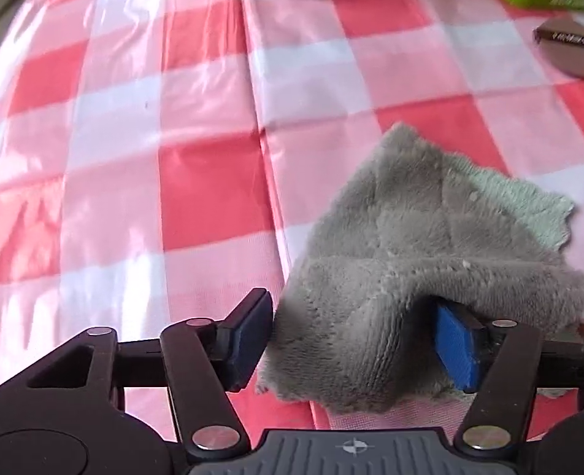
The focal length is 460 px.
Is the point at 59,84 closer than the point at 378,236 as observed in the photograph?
No

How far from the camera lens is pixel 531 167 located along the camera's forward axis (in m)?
0.20

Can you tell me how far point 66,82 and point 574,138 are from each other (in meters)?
0.30

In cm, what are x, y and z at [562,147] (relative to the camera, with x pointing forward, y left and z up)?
(20.1, -13.7, 4.4)

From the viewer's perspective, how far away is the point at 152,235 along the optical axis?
20.0cm

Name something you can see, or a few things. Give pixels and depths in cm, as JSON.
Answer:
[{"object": "checked tablecloth", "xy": [122, 126], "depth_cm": 22.9}]

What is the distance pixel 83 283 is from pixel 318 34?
0.601ft

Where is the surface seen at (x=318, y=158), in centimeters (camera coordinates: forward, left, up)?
(20.9, -1.2, 3.6)

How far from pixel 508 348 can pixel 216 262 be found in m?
0.13

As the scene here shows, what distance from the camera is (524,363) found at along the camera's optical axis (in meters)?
0.08

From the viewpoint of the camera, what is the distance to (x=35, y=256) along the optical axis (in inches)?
7.88

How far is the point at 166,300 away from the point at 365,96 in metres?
0.14

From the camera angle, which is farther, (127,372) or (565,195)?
(565,195)

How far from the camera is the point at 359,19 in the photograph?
9.83 inches

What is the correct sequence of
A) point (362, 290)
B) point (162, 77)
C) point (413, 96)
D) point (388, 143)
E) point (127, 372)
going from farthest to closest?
point (162, 77)
point (413, 96)
point (388, 143)
point (362, 290)
point (127, 372)

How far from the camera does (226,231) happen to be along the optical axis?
197 mm

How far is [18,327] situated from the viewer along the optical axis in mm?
185

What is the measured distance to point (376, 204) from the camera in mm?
182
